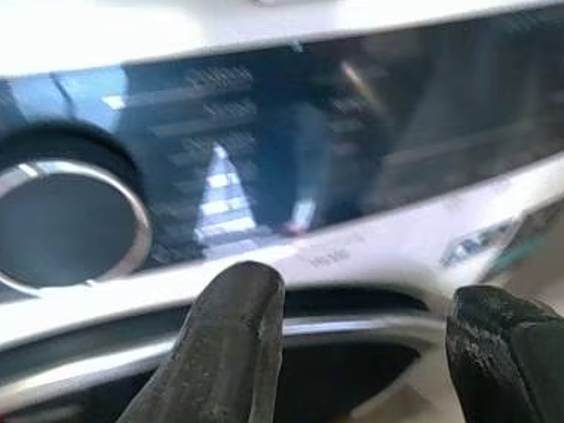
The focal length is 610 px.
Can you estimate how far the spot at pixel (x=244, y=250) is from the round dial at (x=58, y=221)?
Approx. 8.2 centimetres

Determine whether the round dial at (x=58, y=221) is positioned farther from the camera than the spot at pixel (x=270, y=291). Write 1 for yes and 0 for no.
1

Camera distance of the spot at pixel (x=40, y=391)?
Approx. 22.7 centimetres

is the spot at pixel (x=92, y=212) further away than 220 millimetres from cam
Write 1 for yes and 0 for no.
0

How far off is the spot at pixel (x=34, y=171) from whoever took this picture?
Approx. 15.8 centimetres

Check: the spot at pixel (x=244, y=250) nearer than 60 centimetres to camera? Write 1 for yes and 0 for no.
1

